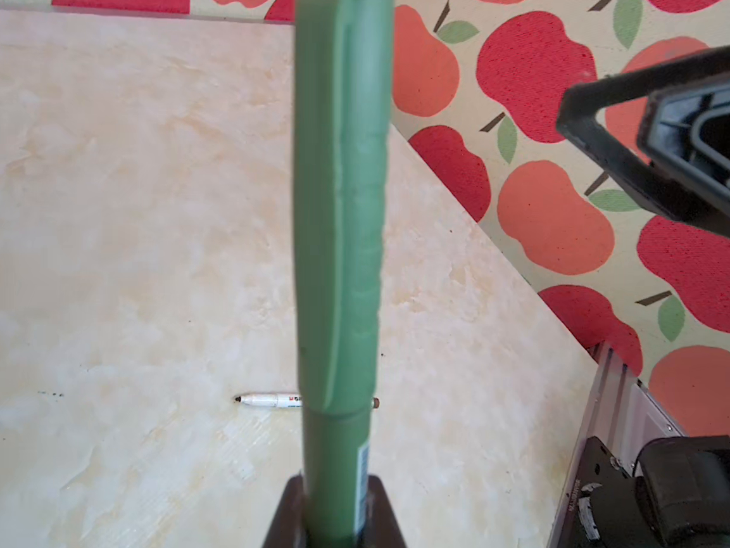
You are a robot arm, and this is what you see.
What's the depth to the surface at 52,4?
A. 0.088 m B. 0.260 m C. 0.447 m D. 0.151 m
C
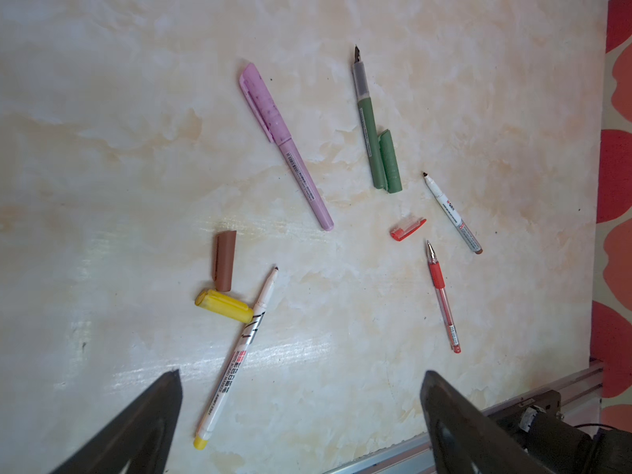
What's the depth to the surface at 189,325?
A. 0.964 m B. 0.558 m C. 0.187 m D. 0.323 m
C
